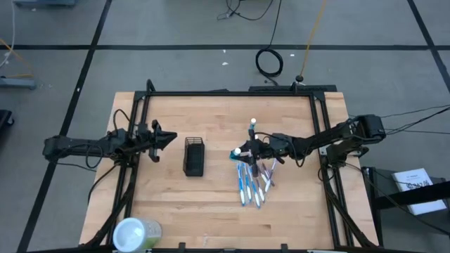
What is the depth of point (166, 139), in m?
0.832
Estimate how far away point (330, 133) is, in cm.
72.1
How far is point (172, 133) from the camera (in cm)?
84.9
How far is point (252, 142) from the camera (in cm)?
78.8
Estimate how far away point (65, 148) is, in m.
0.817
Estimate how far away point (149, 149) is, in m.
0.787
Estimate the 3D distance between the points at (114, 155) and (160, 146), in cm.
17.8
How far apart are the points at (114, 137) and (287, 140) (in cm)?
58.6
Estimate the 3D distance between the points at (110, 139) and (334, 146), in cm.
84.0
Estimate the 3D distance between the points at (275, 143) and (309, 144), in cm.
12.7
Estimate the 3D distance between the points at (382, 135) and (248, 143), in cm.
42.3
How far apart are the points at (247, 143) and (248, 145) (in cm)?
1.0
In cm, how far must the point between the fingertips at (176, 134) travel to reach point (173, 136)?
1.7
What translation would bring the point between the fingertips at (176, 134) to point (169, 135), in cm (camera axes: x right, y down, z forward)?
-2.4, 0.5, -1.1
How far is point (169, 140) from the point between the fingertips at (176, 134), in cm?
3.7
